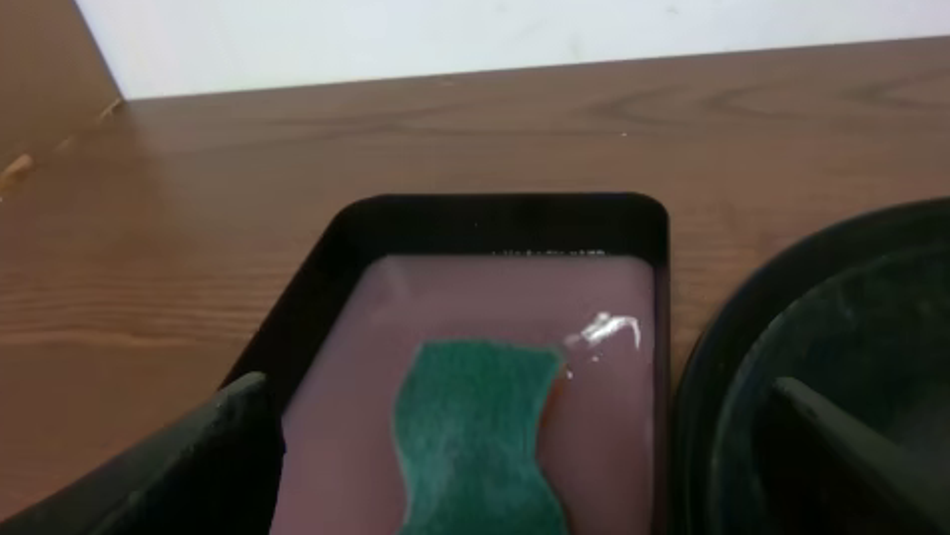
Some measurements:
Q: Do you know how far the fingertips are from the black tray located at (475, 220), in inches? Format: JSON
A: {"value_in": 11.2}
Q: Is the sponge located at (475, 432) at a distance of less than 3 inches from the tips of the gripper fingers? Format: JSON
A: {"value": false}
